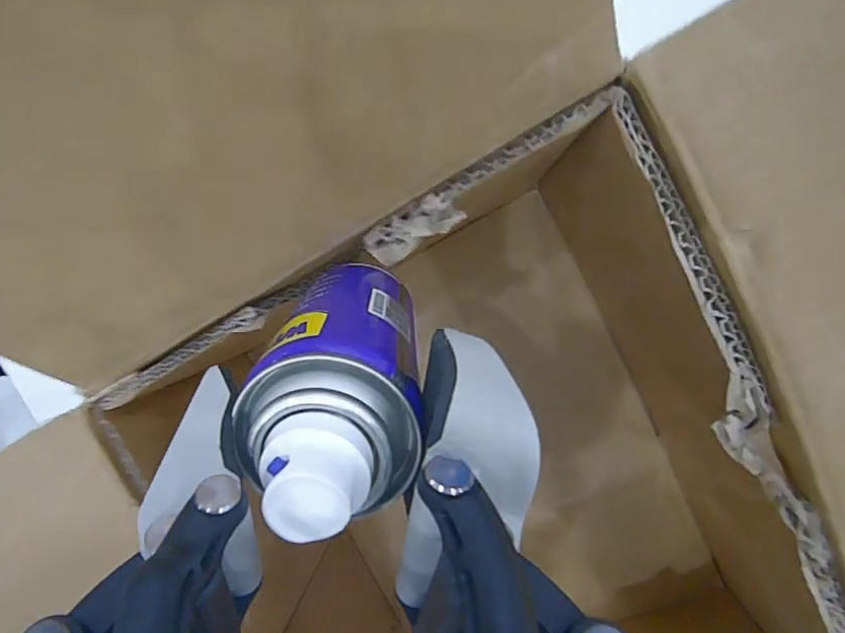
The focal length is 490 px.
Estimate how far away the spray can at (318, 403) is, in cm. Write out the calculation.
Physical size ≈ 4.2 cm
Opposite edges: (231, 411), (420, 394)
Apparent size = √((420 - 231)² + (411 - 394)²) = 190 px
Depth = focal length × physical size / apparent size = 490 × 4.2 / 190 = 10.8 cm
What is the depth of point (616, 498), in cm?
31.9
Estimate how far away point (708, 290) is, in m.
0.152
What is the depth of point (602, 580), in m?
0.331
